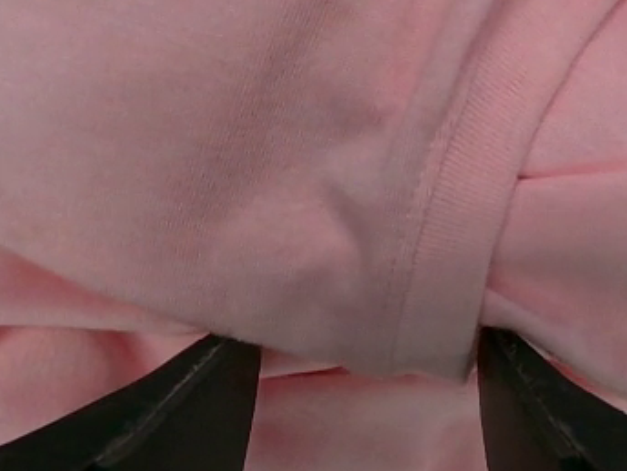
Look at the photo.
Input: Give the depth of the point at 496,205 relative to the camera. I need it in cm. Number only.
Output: 11.4
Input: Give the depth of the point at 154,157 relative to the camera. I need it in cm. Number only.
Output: 11.6
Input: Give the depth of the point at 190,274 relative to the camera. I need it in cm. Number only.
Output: 12.2
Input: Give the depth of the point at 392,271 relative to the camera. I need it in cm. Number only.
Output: 11.7
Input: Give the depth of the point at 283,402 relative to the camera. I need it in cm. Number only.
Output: 16.0
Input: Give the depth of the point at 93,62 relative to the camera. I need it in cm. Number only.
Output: 11.1
